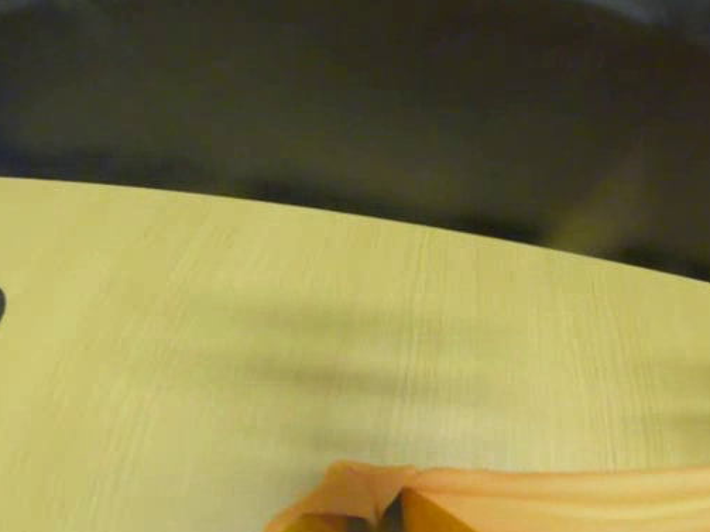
Report the depth value at point <666, 153>. Give it in cm. Approximately 21.8 centimeters.
Estimate the distance that separates the pale wooden table at <102, 409> and point <150, 107>. Give it in cm. Approximately 21.3 centimeters.
How far off is point <568, 170> from point <532, 412>, in cm? Approximately 16.2 centimeters.
